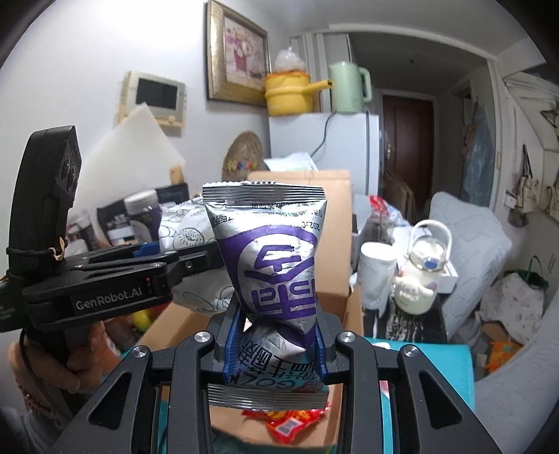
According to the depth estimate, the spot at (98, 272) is 7.8cm from the camera.
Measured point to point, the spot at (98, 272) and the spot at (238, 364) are 7.9cm apart.
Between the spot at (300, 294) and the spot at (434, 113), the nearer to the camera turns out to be the spot at (300, 294).
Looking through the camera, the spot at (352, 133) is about 78.8cm away.
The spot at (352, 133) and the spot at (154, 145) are 74.6cm apart.
